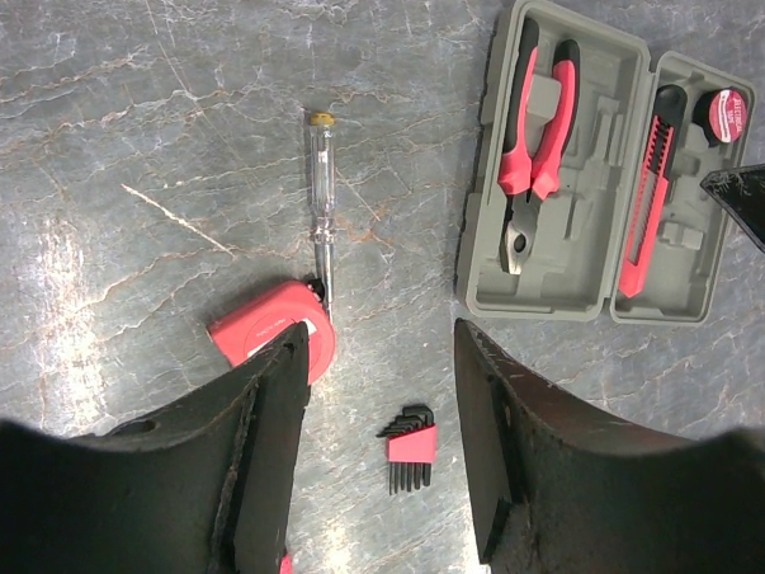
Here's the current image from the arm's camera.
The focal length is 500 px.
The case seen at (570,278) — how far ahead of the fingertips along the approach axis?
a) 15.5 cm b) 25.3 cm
a) 15.5 cm
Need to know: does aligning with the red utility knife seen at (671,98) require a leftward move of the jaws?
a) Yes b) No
b) No
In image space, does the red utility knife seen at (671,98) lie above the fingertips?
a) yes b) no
a) yes
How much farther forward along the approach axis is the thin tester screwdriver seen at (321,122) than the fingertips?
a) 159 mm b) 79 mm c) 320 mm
a) 159 mm
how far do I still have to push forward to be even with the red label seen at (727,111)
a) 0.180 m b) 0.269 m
b) 0.269 m
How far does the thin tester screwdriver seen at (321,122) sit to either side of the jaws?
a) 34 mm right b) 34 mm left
b) 34 mm left
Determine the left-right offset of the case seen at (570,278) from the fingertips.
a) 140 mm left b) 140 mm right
b) 140 mm right
